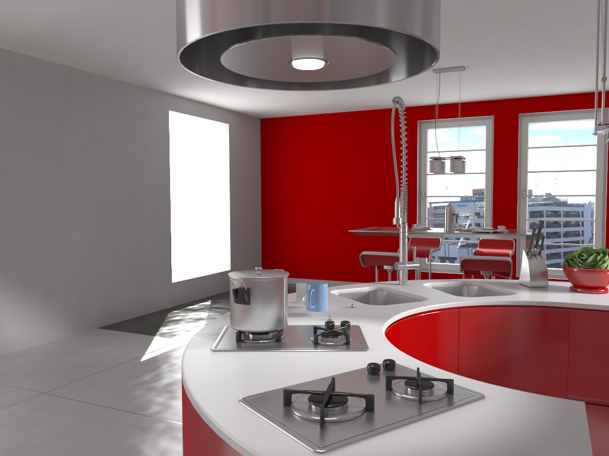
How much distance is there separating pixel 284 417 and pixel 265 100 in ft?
20.2

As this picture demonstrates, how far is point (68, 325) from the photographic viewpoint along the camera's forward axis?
201 inches

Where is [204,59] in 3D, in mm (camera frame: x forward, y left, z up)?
(1464, 276, 470)

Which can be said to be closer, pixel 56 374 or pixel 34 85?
pixel 56 374

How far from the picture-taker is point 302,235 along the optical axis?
8.13 metres

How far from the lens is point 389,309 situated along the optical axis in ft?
6.76

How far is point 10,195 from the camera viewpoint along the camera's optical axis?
14.9 ft

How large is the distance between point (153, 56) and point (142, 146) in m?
1.49

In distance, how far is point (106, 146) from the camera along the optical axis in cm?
550

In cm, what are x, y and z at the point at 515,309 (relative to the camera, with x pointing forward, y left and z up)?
(224, -90, -34)

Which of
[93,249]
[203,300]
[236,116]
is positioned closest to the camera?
[93,249]

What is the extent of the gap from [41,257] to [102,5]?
2.45 meters

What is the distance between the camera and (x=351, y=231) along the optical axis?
17.4 ft

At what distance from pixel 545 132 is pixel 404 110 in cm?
184

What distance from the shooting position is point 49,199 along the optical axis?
4887mm

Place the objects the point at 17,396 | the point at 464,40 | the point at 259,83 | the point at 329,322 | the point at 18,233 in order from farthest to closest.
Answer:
the point at 18,233, the point at 464,40, the point at 17,396, the point at 329,322, the point at 259,83

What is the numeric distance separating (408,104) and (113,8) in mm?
4495

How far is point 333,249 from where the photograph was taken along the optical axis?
7.92 m

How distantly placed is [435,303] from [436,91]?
4.69 metres

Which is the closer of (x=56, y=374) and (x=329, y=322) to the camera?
(x=329, y=322)

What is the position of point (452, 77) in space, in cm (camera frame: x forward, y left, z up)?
(558, -157, 160)

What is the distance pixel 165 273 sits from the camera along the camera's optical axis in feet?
20.9

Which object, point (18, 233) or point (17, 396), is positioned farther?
point (18, 233)
